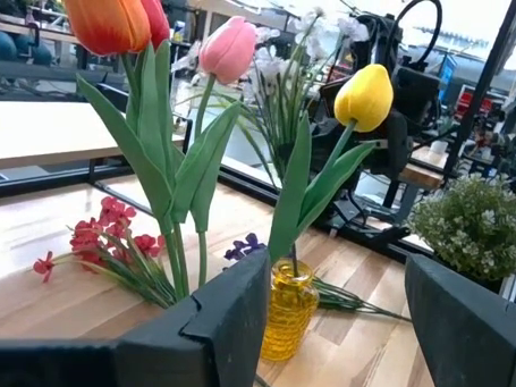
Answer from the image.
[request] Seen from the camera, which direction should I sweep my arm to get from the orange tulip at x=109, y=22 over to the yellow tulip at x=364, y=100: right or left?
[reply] Right
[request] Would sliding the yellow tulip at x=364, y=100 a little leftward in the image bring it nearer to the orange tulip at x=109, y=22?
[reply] Yes
